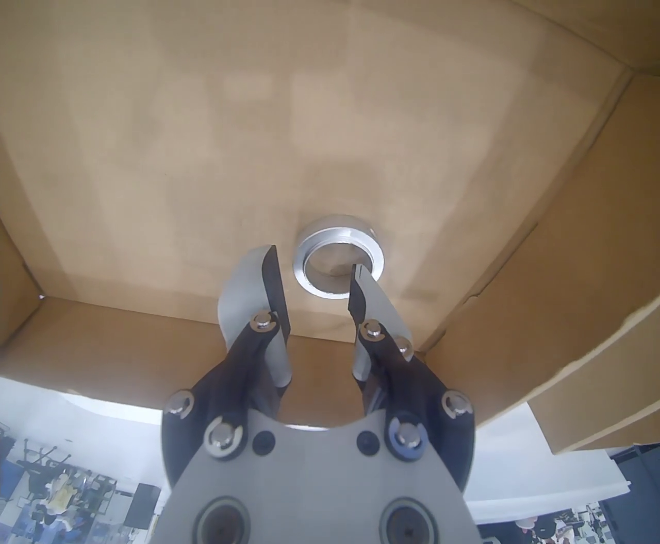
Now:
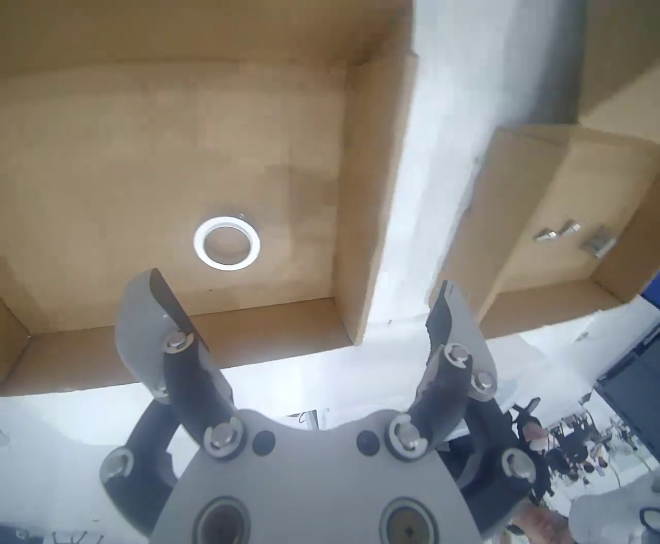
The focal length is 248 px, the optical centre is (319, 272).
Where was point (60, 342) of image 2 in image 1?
[79, 317]
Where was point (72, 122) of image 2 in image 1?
[186, 20]
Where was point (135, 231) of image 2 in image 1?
[219, 212]
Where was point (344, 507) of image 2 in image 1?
on the gripper
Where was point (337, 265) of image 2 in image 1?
[457, 326]
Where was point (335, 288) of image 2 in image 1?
[435, 349]
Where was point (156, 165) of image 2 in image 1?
[288, 128]
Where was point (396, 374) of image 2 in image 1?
hidden
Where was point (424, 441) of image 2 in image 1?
on the gripper
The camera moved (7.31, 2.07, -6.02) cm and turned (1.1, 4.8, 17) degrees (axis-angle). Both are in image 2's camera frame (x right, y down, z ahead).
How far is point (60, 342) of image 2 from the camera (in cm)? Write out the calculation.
Same point in image 1: (79, 317)
Lens distortion: too large to triangulate
Depth by eye ≈ 21.1 cm
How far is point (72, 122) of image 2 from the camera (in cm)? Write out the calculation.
Same point in image 1: (186, 20)
Lens distortion: too large to triangulate
Depth by eye ≈ 14.0 cm
